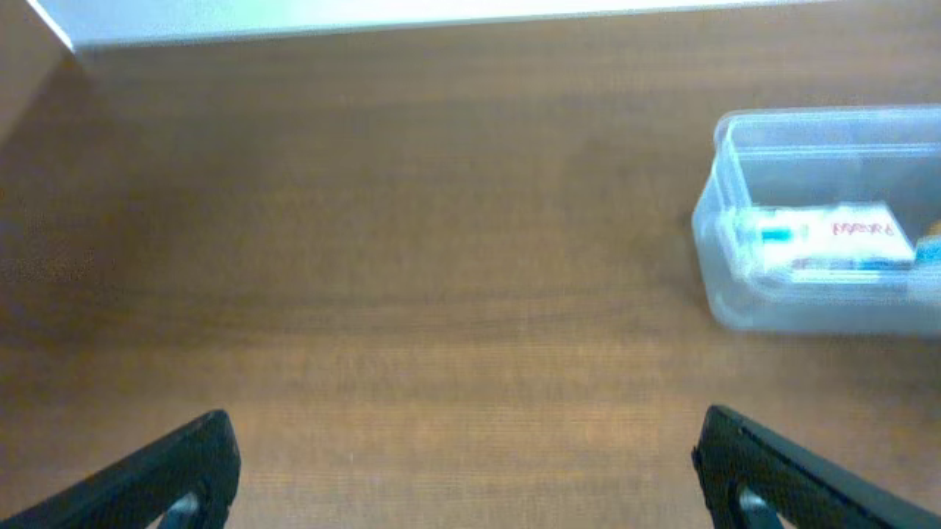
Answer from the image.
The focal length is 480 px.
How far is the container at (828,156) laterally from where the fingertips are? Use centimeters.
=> 26.9 cm to the right
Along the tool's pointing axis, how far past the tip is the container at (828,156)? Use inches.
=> 11.3 in
